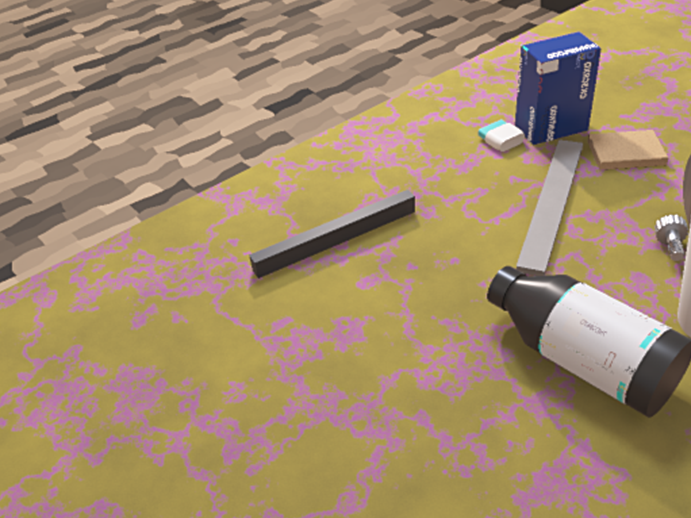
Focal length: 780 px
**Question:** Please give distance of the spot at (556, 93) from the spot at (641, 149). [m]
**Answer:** 0.09 m

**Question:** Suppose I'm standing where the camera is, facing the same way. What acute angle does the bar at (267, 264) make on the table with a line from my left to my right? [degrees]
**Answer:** 29 degrees

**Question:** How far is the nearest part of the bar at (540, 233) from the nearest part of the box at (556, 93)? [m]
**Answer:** 0.01 m

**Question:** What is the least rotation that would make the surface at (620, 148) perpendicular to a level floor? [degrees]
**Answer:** 90 degrees

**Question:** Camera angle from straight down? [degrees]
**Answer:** 49 degrees

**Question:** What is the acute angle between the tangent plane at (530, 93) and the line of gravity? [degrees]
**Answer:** 0 degrees

